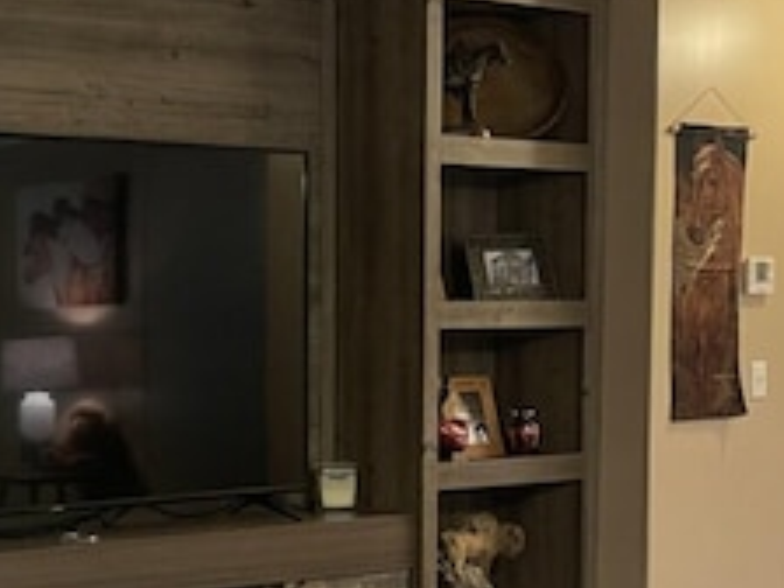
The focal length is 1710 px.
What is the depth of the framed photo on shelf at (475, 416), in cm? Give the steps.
Edges: (471, 374), (471, 459)
Real size ≈ 25.5 cm
Size in pixels = 459 - 374 = 85 px
Distance = focal length · real size / size in pixels = 1710 · 25.5 / 85 = 513.0 cm
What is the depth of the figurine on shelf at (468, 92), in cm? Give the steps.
Edges: (478, 44), (478, 136)
Real size ≈ 26.9 cm
Size in pixels = 136 - 44 = 92 px
Distance = focal length · real size / size in pixels = 1710 · 26.9 / 92 = 500.0 cm
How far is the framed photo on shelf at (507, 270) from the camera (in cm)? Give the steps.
Edges: (467, 268), (543, 268)
Real size ≈ 22.4 cm
Size in pixels = 543 - 467 = 76 px
Distance = focal length · real size / size in pixels = 1710 · 22.4 / 76 = 504.0 cm
